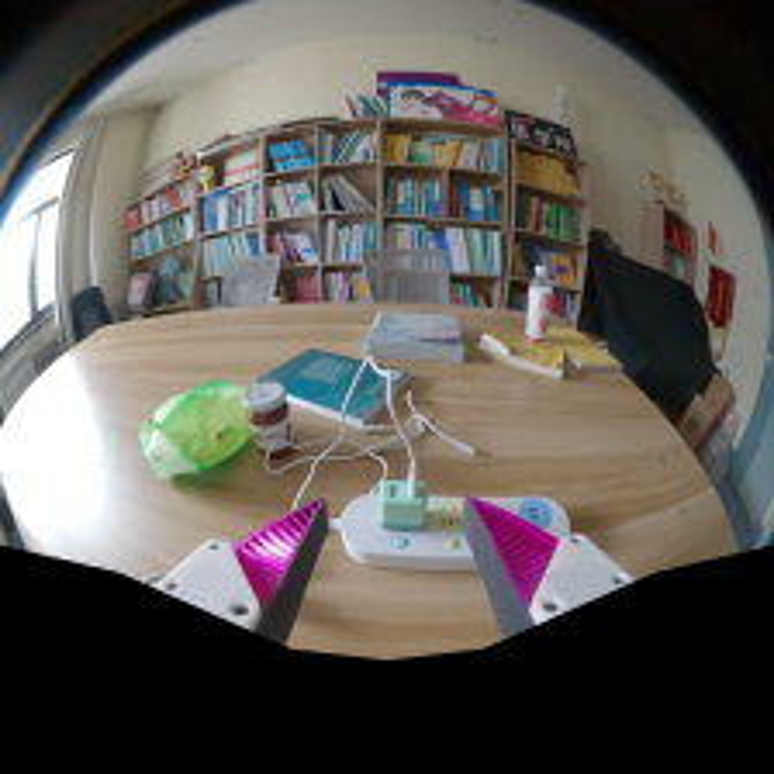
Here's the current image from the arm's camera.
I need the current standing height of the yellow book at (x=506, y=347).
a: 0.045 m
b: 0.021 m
a
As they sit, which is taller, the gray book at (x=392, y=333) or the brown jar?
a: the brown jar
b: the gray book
a
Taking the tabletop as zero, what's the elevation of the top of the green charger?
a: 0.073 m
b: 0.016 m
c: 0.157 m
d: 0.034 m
a
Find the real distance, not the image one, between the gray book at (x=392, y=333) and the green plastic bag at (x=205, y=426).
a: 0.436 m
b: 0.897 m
a
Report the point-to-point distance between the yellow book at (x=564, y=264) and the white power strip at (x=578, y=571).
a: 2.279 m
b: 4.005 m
a
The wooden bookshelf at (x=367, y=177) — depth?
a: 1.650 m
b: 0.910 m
a
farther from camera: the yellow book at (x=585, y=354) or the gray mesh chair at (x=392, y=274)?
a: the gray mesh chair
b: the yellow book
a
